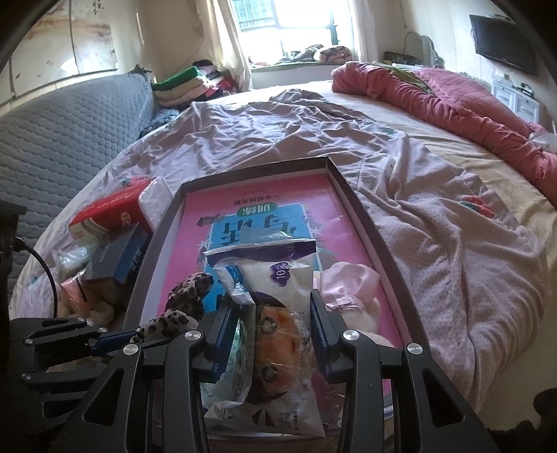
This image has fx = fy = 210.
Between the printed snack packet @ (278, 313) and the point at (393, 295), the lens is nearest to the printed snack packet @ (278, 313).
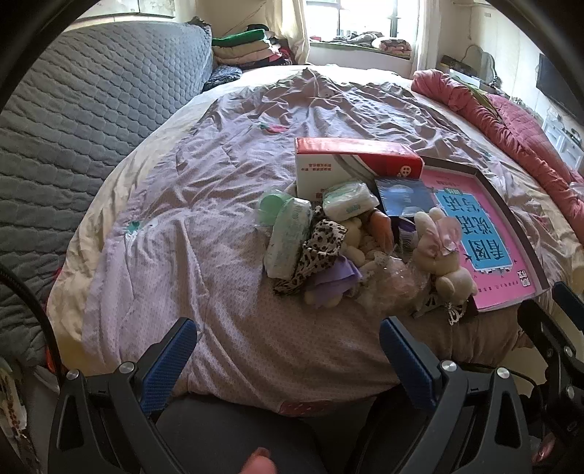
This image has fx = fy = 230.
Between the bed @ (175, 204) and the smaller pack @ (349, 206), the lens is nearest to the smaller pack.
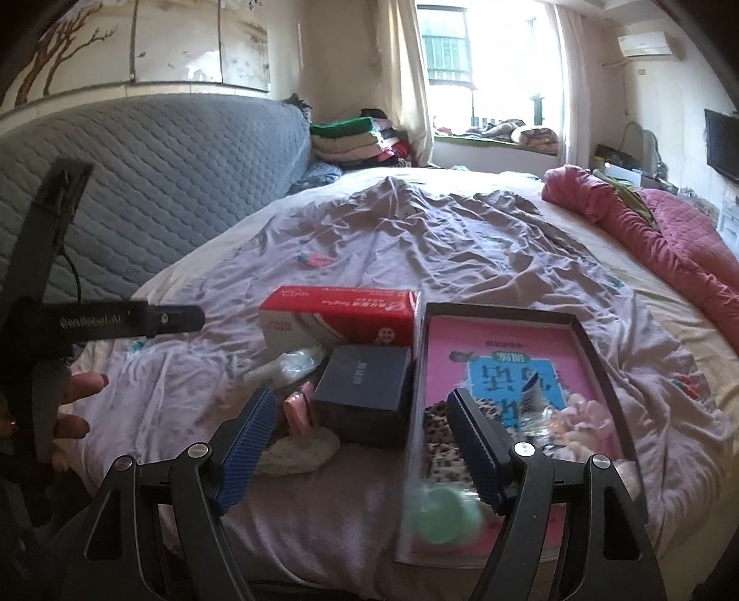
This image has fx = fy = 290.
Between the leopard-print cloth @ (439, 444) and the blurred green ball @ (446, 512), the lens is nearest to the blurred green ball.
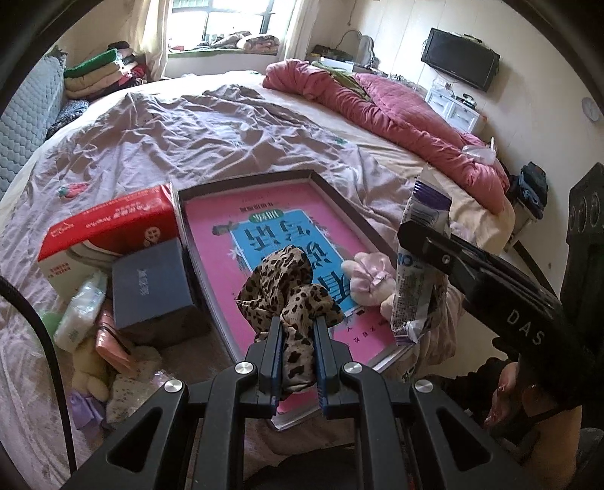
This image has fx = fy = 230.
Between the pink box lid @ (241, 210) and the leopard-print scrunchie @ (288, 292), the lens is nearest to the leopard-print scrunchie.
